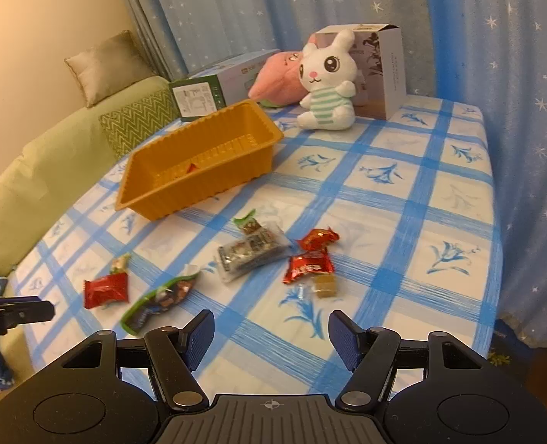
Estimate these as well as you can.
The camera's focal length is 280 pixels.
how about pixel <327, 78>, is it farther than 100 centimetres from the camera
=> No
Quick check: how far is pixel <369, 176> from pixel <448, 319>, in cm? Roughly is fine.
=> 23 centimetres
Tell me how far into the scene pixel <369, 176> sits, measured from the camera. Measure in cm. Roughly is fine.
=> Roughly 39 centimetres.
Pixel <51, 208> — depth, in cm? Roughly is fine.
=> 123 centimetres from the camera.
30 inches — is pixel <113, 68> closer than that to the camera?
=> No
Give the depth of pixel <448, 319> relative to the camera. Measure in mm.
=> 216 millimetres, roughly.
